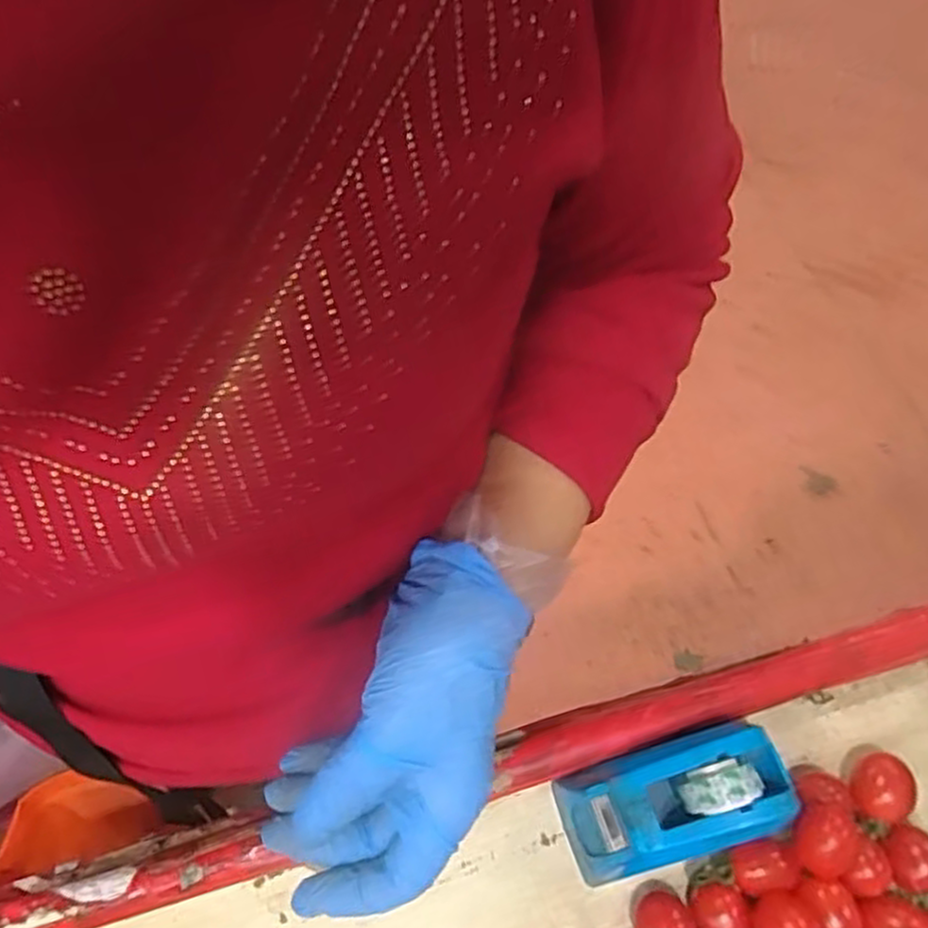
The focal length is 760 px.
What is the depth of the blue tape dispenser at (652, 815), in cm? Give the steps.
Opposite edges: (565, 834), (787, 767)
Actual size: about 11.6 cm
Apparent size = sqrt((787 - 565)^2 + (834 - 767)^2) = 232 px
Distance = focal length * actual size / apparent size = 760 * 11.6 / 232 = 38.0 cm
